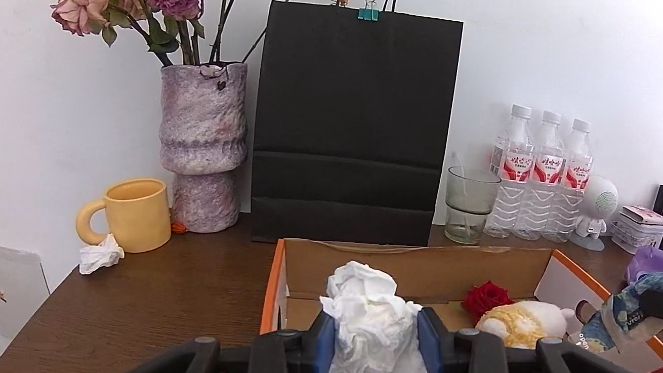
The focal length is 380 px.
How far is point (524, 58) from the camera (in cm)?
56.3
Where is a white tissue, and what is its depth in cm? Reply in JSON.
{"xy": [376, 353], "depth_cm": 13.5}
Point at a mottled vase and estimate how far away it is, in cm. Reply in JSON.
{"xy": [202, 131], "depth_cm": 44.3}
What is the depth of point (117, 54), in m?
0.484
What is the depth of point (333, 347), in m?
0.127
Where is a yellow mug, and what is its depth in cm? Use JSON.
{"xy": [137, 213], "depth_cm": 42.1}
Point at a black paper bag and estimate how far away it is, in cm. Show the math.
Pixel: (354, 99)
Edges: (256, 118), (446, 139)
Span in pixels = √((446 − 256)² + (139 − 118)²) = 191 px
Physical span ≈ 25.1 cm
Depth = focal length × physical span / span in pixels = 380 × 25.1 / 191 = 49.9 cm
